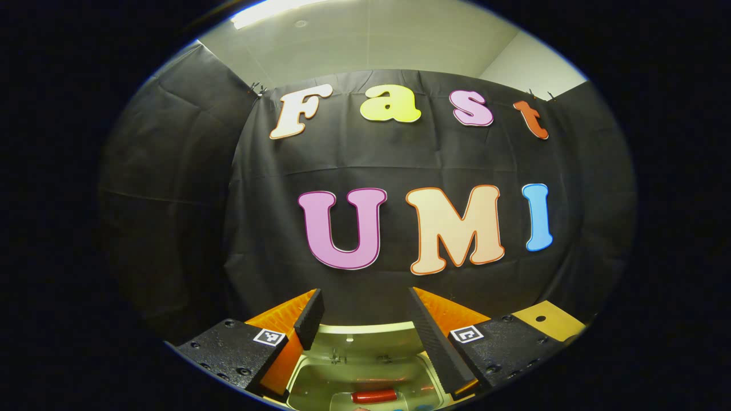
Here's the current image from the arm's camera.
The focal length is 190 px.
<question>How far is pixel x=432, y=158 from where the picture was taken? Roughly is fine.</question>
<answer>54 cm or so.</answer>
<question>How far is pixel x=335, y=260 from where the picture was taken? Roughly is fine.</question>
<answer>57 cm or so.</answer>
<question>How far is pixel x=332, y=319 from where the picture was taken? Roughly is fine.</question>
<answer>57 cm or so.</answer>
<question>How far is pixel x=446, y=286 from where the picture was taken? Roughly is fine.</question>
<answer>51 cm or so.</answer>
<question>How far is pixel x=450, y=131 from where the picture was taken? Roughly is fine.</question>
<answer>55 cm or so.</answer>
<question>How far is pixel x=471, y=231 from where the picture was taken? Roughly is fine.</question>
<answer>50 cm or so.</answer>
